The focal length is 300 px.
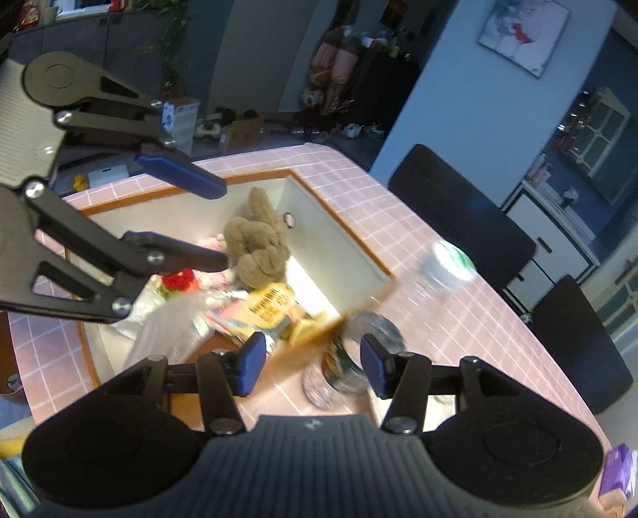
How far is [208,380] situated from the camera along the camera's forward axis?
7.6cm

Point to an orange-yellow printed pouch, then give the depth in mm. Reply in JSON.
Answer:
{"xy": [271, 305], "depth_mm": 303}

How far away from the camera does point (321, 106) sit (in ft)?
8.095

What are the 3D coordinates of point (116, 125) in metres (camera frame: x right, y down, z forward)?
(-0.093, -0.065, 0.101)

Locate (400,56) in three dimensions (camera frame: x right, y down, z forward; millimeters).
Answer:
(849, -2236, 2482)

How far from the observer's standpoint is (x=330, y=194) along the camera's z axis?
0.595m

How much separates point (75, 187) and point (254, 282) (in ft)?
4.547

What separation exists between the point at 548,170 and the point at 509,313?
172.9 cm

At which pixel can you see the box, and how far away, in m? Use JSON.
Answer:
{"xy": [339, 243], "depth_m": 0.358}

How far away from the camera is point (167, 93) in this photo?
133.7cm

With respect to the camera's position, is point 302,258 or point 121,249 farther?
point 302,258

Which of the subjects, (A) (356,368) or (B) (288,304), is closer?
(A) (356,368)

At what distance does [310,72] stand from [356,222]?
7.639 ft

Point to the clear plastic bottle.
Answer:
(399, 315)

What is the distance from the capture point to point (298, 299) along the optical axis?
39.0 cm

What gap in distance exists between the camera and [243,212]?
0.382 meters

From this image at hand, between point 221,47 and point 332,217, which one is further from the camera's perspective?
point 221,47

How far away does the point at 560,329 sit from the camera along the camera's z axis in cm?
55.0

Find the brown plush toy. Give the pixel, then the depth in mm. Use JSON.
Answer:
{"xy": [257, 249], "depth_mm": 302}

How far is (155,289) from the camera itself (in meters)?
0.272

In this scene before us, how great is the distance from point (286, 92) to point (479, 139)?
5.412ft

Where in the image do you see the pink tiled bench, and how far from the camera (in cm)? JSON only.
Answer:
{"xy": [459, 319], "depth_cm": 48.8}
